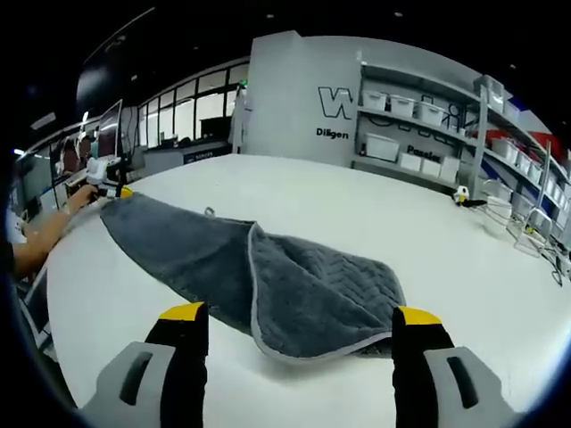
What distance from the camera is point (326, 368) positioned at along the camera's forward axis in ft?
0.424

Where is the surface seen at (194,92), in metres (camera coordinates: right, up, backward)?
(-2.368, 3.063, -3.178)

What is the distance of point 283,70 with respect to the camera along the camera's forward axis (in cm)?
208.0

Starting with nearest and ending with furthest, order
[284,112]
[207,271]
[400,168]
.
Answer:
1. [207,271]
2. [400,168]
3. [284,112]

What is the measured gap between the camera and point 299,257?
262mm

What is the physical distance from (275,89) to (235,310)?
2906 millimetres

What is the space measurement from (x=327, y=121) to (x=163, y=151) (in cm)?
227.3

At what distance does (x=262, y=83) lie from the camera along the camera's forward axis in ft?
7.265

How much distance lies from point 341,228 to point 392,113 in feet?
6.161

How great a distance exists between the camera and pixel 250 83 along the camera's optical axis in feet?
7.323

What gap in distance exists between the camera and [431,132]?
5.926ft

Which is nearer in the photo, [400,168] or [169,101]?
[400,168]

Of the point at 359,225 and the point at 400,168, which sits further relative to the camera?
the point at 400,168

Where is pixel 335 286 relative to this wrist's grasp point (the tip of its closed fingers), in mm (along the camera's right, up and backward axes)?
(38, -23, -89)

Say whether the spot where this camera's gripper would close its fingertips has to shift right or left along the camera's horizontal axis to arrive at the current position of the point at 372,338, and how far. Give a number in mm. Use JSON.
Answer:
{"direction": "right", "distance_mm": 56}

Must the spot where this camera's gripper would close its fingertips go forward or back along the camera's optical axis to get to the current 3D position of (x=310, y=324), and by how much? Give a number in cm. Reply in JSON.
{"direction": "forward", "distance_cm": 2.8}

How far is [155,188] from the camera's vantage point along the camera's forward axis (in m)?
0.517

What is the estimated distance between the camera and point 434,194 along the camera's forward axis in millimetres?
718

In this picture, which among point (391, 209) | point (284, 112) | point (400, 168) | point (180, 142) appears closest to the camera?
point (391, 209)

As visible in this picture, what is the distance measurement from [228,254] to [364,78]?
2.698 m

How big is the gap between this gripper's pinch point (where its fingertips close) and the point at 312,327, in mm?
48

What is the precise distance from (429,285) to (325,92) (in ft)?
8.848

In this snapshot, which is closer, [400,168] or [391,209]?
[391,209]

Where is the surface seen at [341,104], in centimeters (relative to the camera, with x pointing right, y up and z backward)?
(62.1, 159.5, -214.7)

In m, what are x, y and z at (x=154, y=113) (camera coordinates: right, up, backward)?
(-4.343, 3.353, -3.857)

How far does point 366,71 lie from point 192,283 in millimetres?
2500

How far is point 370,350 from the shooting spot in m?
0.142
